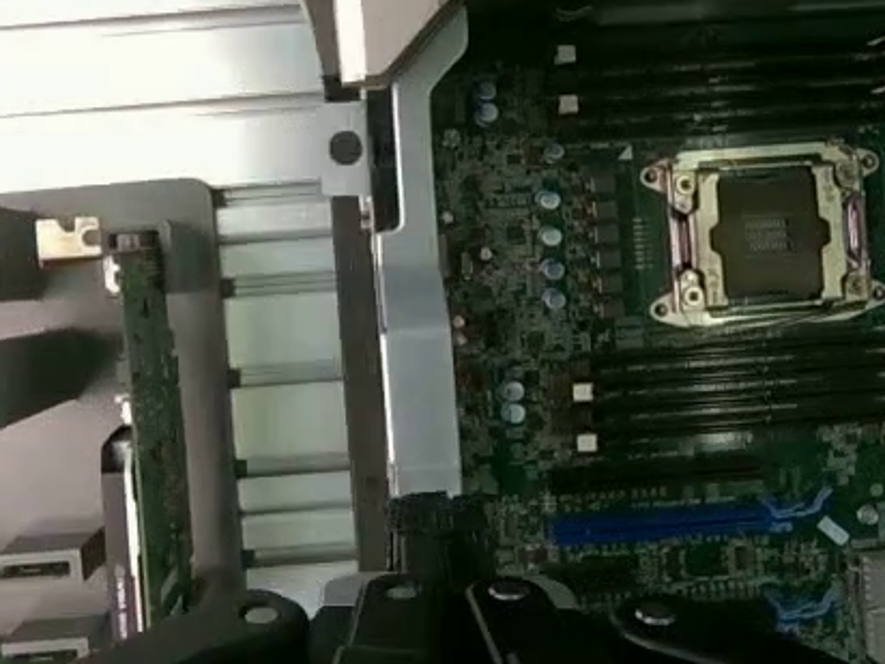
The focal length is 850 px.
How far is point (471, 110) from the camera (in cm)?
35.7
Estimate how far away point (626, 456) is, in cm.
35.4
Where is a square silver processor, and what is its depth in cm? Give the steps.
Location: (767, 220)
Opposite edges: (670, 240), (863, 228)
Size in pixels = √((863 − 670)² + (240 − 228)²) = 193 px
Actual size ≈ 8.2 cm
Distance from the camera = focal length × actual size / size in pixels = 850 × 8.2 / 193 = 36.1 cm
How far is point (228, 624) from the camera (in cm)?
9.5
